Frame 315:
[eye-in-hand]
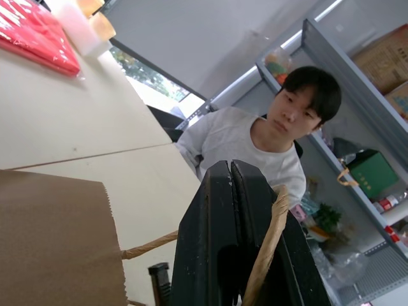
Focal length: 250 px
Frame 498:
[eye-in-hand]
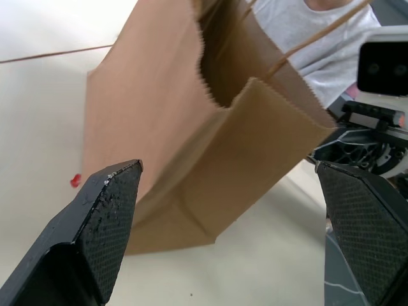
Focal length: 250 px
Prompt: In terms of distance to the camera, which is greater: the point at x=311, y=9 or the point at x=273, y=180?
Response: point at x=311, y=9

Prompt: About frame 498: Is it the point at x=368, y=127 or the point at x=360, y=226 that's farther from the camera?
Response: point at x=368, y=127

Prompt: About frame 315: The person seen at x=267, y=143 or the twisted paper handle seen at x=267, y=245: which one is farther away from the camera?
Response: person

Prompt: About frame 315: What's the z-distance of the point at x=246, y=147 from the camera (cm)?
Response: 87.5

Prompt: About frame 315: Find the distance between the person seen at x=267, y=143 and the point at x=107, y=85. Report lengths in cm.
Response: 53.1

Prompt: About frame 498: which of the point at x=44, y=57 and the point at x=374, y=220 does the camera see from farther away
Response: point at x=44, y=57

